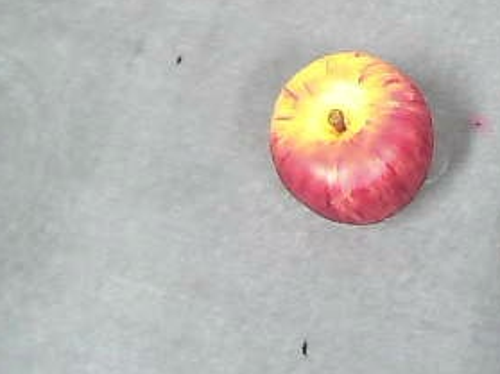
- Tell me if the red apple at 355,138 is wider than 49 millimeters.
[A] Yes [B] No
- A
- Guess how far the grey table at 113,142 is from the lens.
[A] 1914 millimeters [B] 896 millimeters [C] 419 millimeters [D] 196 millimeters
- C
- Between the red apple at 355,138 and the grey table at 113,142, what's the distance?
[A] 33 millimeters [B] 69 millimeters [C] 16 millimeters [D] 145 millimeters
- D
